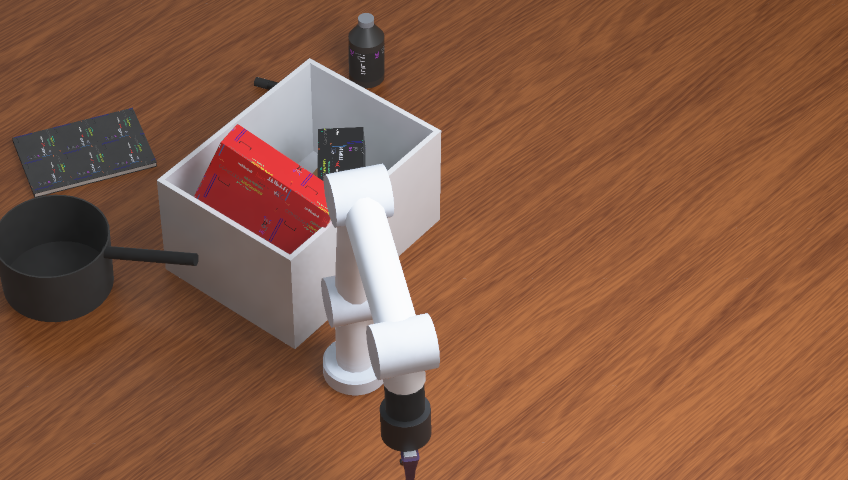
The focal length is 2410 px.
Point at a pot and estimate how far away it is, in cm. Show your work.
Location: (63, 258)
Edges: (65, 195), (109, 293)
Apparent size = sqrt((109 - 65)^2 + (293 - 195)^2) = 107 px
True size ≈ 19.4 cm
Depth = focal length * true size / apparent size = 2410 * 19.4 / 107 = 437.0 cm
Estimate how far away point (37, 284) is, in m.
4.09
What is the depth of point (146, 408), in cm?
403.3
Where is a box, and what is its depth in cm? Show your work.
Location: (264, 191)
Edges: (213, 158), (326, 226)
Apparent size = sqrt((326 - 213)^2 + (226 - 158)^2) = 132 px
True size ≈ 22.3 cm
Depth = focal length * true size / apparent size = 2410 * 22.3 / 132 = 407.1 cm
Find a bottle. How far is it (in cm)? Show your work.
Location: (366, 53)
Edges: (348, 50), (384, 50)
Apparent size = 384 - 348 = 36 px
True size ≈ 6.8 cm
Depth = focal length * true size / apparent size = 2410 * 6.8 / 36 = 455.2 cm
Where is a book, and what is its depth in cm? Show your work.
Location: (84, 152)
Edges: (23, 167), (145, 136)
Apparent size = sqrt((145 - 23)^2 + (167 - 136)^2) = 126 px
True size ≈ 23.2 cm
Depth = focal length * true size / apparent size = 2410 * 23.2 / 126 = 443.7 cm
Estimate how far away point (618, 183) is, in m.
4.41
